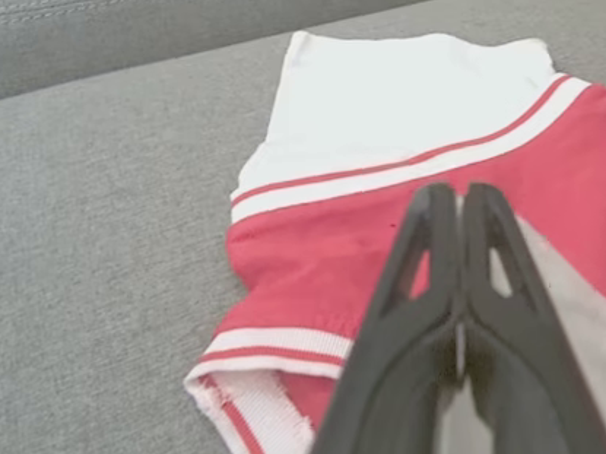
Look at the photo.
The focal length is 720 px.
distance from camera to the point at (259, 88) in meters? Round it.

Maybe 0.35 m.

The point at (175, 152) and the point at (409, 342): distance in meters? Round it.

That's roughly 0.25 m.

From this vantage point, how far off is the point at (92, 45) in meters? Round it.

The depth is 0.48 m.

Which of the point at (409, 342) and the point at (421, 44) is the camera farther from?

The point at (421, 44), by depth.

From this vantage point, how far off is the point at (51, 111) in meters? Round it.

Roughly 0.35 m from the viewpoint.

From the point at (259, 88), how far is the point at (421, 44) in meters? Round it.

0.08 m or so.

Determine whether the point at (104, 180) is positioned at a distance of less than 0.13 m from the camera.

No

